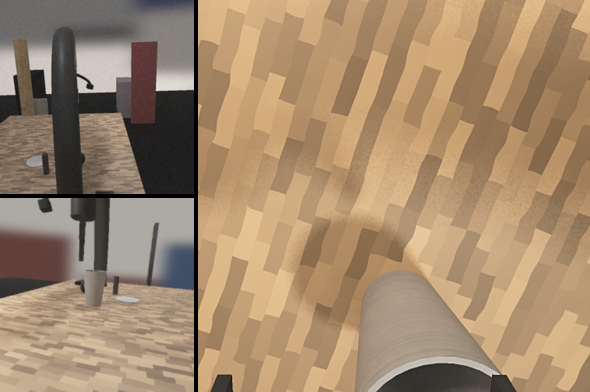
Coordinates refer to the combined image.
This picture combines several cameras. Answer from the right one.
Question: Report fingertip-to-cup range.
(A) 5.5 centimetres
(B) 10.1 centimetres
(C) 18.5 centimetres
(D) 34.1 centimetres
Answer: (A) 5.5 centimetres

